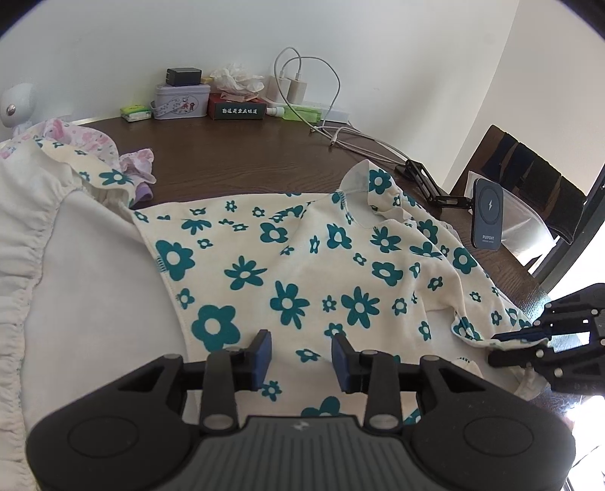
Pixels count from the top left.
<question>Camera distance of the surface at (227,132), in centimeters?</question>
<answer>41.8 cm</answer>
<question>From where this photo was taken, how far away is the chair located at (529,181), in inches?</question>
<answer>24.2 in</answer>
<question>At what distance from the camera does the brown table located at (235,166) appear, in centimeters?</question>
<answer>33.3 cm</answer>
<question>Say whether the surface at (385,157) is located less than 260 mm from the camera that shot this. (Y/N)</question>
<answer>N</answer>
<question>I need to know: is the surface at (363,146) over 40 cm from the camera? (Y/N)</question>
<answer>Y</answer>
